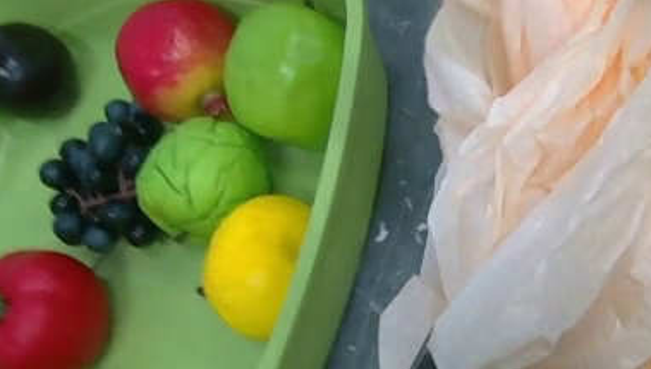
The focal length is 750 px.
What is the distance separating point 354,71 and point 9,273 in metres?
0.234

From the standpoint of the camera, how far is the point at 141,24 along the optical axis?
0.456 meters

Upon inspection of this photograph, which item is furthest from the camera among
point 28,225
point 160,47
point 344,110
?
point 28,225

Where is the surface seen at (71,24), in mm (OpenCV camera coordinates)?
(-170, -109, 571)

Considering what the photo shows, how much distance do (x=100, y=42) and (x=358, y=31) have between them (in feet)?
0.877

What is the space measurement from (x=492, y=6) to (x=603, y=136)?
0.036 metres

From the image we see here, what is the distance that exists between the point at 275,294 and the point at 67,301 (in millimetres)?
146

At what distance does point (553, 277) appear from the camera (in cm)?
11.4

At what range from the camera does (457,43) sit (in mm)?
144

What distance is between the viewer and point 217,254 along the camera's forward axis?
0.376m

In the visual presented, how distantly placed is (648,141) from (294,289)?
0.743ft

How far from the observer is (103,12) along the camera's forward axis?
549mm

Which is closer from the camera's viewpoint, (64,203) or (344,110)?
(344,110)

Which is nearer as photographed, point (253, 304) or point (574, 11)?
point (574, 11)

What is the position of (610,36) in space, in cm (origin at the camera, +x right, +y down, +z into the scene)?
(4.9, -2.6, 12.5)

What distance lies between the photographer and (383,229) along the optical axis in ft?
1.352

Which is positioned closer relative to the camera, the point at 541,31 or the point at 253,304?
the point at 541,31

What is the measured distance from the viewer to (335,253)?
1.197ft

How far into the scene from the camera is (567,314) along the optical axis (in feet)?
0.375

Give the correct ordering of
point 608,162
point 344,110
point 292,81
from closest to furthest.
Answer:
point 608,162 → point 344,110 → point 292,81

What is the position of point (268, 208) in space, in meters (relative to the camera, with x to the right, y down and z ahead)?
(-0.026, 0.013, 0.385)

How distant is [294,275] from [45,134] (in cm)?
30.8

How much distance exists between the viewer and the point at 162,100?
0.454 metres
